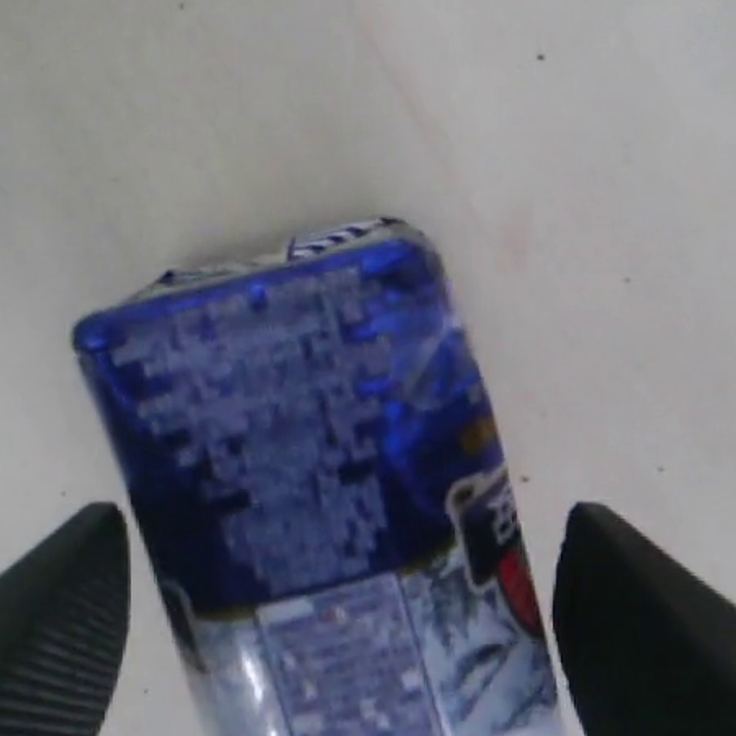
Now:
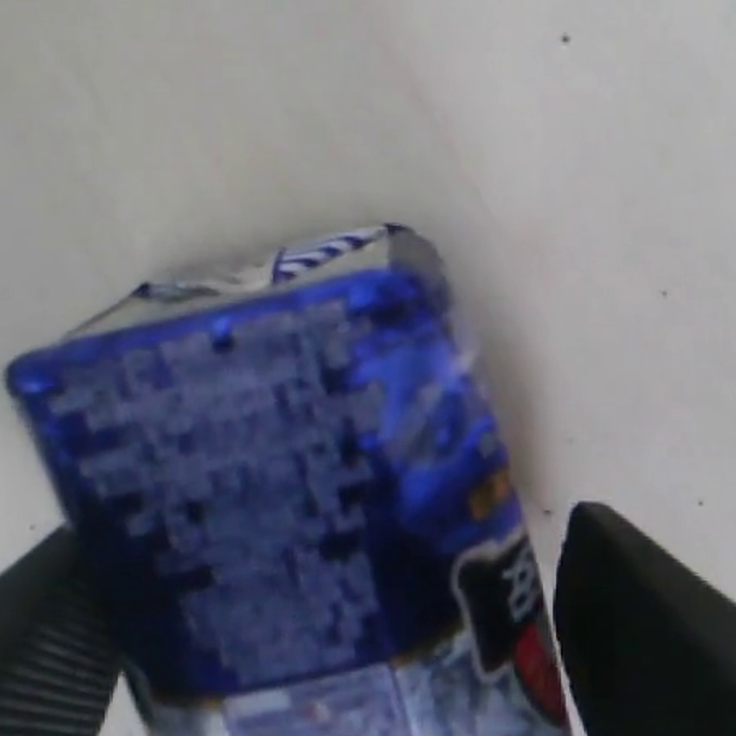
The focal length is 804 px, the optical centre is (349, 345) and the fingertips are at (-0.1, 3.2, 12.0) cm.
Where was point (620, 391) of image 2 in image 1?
[590, 367]
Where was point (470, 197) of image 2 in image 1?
[460, 192]
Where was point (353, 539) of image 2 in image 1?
[367, 466]
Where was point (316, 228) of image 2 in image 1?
[319, 225]
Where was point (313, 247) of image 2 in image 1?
[321, 237]
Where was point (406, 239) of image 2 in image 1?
[402, 227]
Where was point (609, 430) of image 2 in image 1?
[581, 403]
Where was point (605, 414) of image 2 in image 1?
[578, 388]
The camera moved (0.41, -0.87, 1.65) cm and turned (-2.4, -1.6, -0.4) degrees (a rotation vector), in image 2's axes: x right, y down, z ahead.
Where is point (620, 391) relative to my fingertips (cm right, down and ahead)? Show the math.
In image 1: (590, 367)
Lens distortion: small
With the camera's turn undone = (590, 367) rotated by (2.4, 1.6, 0.4) degrees = (615, 335)
Disparity in y = 335 - 391 = -56 px
Pixels from centre = 335 - 345 = -10 px
Depth = (focal length × move down - pixels from centre × move ahead) / disparity = (804 × (-0.87) - (-10) × 1.65) / (-56) = (-699.48 - (-16.5)) / (-56) = -682.98 / (-56) = 12.2 cm
Right of the camera = (x - centre x) × depth / focal length = (620 - 349) × 12.2 / 804 = 4.1 cm
Down from the camera = (y - centre y) × depth / focal length = (391 - 345) × 12.2 / 804 = 0.7 cm
Offset = (right, down, depth) - fingertips = (4.1, 0.7, 12.2) - (-0.1, 3.2, 12.0) = (4.2, -2.5, 0.2) cm
Is that point where the fingertips would close? no
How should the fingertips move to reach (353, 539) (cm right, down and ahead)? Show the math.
In image 1: (367, 466)
Lens distortion: small
With the camera's turn undone = (367, 466) rotated by (2.4, 1.6, 0.4) degrees = (389, 432)
Disparity in y = 432 - 539 = -107 px
Pixels from centre = 432 - 345 = 87 px
Depth = (focal length × move down - pixels from centre × move ahead) / disparity = (804 × (-0.87) - 87 × 1.65) / (-107) = (-699.48 - 143.55) / (-107) = -843.03 / (-107) = 7.9 cm
Right of the camera = (x - centre x) × depth / focal length = (353 - 349) × 7.9 / 804 = 0.0 cm
Down from the camera = (y - centre y) × depth / focal length = (539 - 345) × 7.9 / 804 = 1.9 cm
Offset = (right, down, depth) - fingertips = (0.0, 1.9, 7.9) - (-0.1, 3.2, 12.0) = (0.1, -1.3, -4.1) cm
Is that point where the fingertips would close? no
